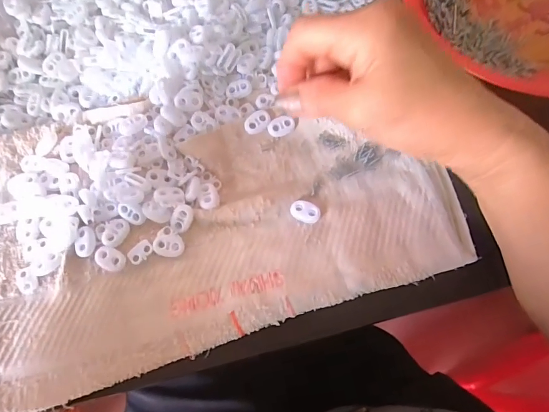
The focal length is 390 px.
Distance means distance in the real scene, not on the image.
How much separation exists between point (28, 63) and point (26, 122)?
0.057 meters

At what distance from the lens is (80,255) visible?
0.924 ft

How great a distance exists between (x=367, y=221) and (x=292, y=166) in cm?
7.2

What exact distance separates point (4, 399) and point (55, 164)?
166mm

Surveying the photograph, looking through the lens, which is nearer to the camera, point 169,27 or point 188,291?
point 188,291

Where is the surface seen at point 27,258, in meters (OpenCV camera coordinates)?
(-0.180, 0.038, 0.286)

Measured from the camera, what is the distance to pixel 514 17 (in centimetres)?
36.1

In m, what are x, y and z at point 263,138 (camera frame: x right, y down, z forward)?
(-0.009, -0.055, 0.317)

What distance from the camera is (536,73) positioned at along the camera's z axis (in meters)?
0.334

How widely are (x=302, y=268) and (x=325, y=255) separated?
0.063 ft

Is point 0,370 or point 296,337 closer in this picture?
point 0,370

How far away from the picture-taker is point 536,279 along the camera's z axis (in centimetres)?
23.7

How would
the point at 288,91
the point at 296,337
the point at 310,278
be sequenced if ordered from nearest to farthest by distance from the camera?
1. the point at 288,91
2. the point at 310,278
3. the point at 296,337

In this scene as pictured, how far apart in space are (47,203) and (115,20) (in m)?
0.174

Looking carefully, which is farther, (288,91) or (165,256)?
(165,256)

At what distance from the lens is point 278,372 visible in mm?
441

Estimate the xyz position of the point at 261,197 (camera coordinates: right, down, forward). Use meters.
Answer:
(-0.009, -0.006, 0.291)

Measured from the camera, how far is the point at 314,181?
0.994 ft

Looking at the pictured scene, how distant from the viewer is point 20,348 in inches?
10.43

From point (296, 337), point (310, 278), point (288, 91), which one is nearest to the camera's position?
point (288, 91)

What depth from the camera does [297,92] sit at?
0.243m

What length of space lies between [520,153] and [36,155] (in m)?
0.334

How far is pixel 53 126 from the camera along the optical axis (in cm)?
32.0
